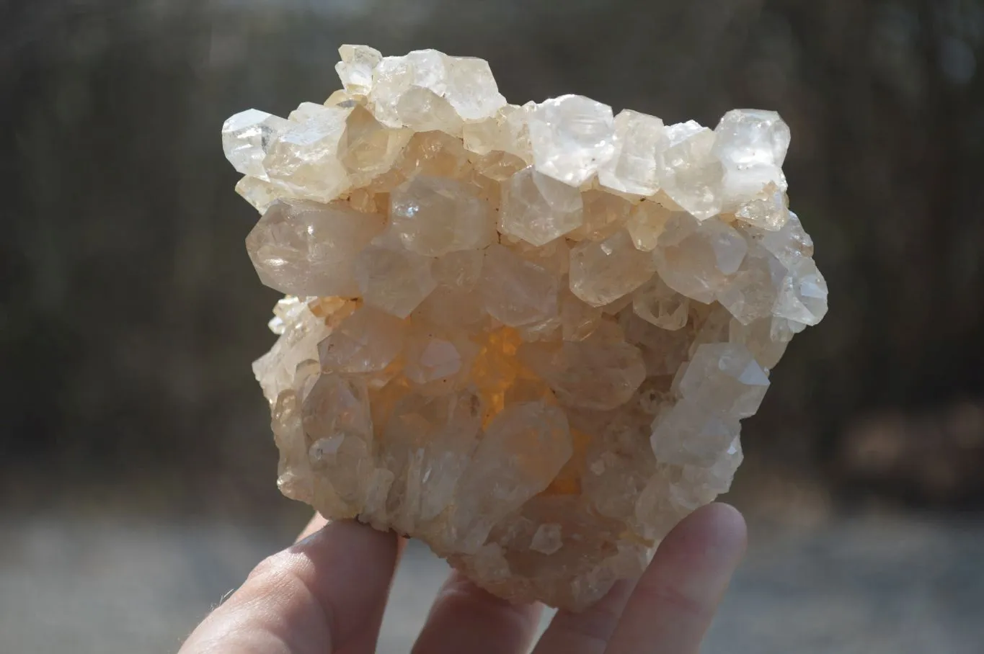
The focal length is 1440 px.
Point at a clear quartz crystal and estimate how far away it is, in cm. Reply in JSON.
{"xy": [517, 315], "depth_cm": 26.9}
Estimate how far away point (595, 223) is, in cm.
27.0
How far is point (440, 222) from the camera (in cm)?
26.4
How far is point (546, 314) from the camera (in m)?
0.270
